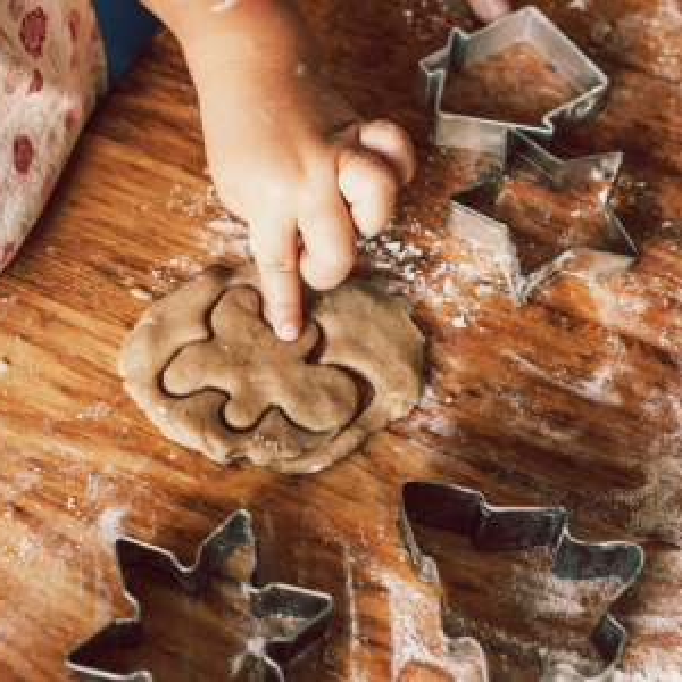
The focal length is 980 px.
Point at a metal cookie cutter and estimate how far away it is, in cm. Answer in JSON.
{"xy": [555, 180], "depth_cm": 41.3}
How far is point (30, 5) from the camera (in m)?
0.399
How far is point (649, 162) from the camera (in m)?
0.420
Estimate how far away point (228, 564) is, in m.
0.342
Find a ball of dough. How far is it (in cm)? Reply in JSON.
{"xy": [269, 376], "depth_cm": 37.3}
